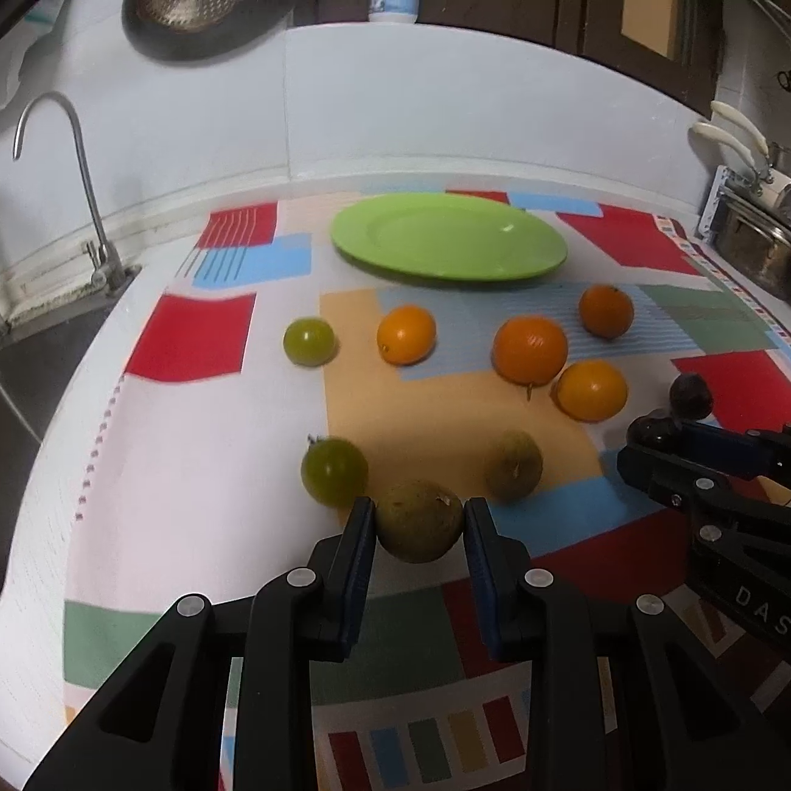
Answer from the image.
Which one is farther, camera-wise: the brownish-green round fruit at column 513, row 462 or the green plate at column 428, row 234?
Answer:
The green plate
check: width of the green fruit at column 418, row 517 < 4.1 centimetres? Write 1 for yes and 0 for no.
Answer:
1
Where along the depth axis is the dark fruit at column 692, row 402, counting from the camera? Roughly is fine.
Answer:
18 centimetres
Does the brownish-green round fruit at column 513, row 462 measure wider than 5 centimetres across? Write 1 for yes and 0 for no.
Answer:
0
